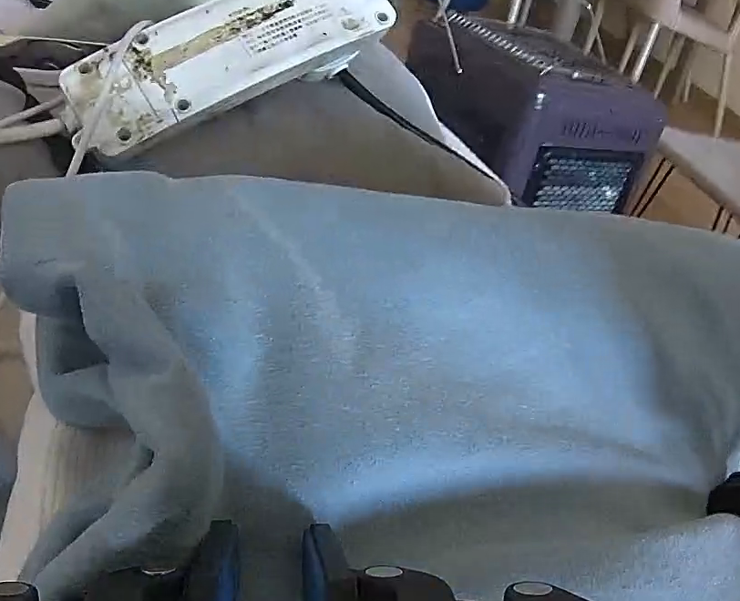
the point at (47, 235) distance from viewpoint: 5.6 in
the point at (318, 45) camera depth: 12.8 in
direct distance the point at (213, 599)–the point at (47, 235): 3.6 in
the point at (213, 599) depth estimate: 3.6 in
the point at (347, 453) depth estimate: 6.0 in
sensor-to-point at (457, 329) distance: 7.2 in
